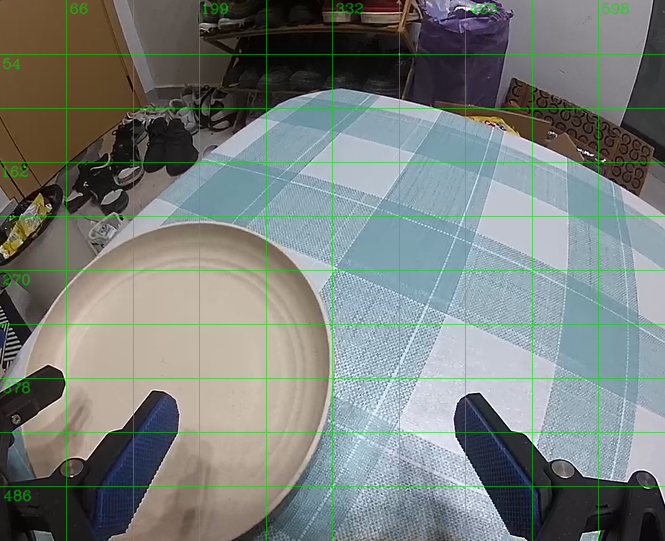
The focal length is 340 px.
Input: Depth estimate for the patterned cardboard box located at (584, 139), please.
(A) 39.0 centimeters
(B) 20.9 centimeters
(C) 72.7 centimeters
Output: C
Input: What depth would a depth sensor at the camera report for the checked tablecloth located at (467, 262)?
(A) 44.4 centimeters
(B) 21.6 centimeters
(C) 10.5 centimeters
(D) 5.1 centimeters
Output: B
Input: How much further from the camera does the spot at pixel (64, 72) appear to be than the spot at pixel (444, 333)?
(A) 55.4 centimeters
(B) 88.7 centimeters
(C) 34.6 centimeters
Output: B
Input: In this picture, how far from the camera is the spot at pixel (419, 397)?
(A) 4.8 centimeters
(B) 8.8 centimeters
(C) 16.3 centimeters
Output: C
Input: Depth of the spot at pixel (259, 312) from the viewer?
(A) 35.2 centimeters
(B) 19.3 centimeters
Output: B
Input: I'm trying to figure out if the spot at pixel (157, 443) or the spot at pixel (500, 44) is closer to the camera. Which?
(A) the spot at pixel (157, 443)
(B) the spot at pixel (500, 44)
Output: A
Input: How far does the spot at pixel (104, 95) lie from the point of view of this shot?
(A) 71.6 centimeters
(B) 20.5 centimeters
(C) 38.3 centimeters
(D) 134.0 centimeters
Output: D
